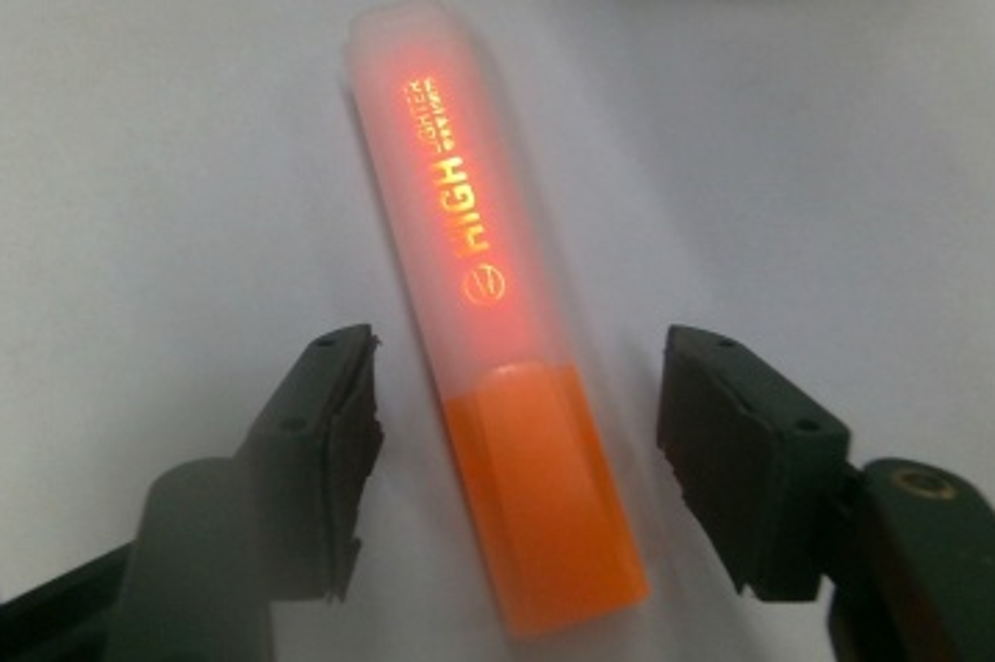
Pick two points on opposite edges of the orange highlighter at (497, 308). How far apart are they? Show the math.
Actual span ≈ 2.4 cm
Edge pixels: (421, 333), (548, 293)
Span in pixels = √((548 − 421)² + (333 − 293)²) = 133 px
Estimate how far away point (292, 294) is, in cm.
12.1
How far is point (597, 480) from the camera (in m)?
0.098
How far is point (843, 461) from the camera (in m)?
0.066
